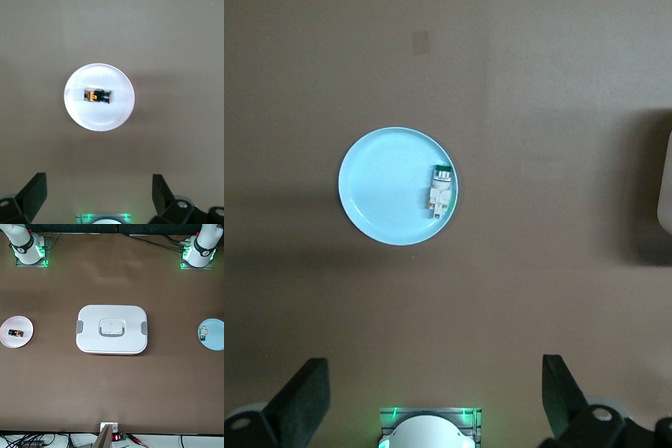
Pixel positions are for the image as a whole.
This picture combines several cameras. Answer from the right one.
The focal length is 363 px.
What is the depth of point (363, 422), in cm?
70.5
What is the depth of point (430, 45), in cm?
52.0
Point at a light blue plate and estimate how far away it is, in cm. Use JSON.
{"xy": [379, 187], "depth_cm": 57.5}
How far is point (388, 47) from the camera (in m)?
0.52
